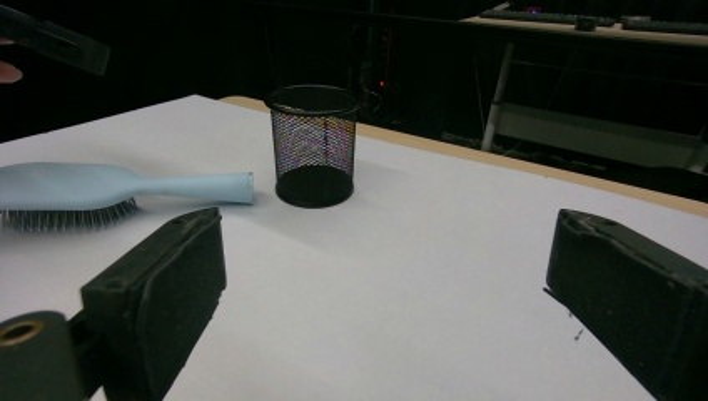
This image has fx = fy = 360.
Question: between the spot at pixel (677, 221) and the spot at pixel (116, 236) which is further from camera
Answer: The spot at pixel (677, 221).

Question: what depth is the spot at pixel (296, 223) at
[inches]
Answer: 13.2 inches.

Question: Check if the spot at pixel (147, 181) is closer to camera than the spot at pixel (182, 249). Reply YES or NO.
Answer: NO.

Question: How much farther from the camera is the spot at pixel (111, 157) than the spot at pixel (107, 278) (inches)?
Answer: 14.9 inches.

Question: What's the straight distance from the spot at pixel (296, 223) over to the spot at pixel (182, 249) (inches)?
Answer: 10.5 inches.

